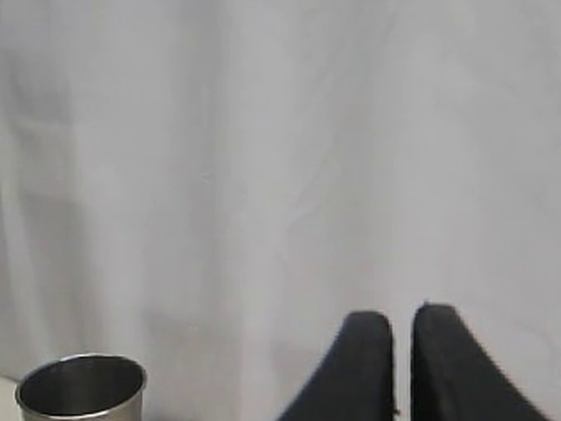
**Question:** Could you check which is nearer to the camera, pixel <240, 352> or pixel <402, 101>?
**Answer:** Pixel <402, 101>.

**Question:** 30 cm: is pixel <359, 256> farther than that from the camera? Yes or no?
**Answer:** Yes.

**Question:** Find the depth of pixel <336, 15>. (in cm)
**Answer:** Approximately 63.9 cm.

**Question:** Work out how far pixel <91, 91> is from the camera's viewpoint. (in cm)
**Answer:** Approximately 78.9 cm.

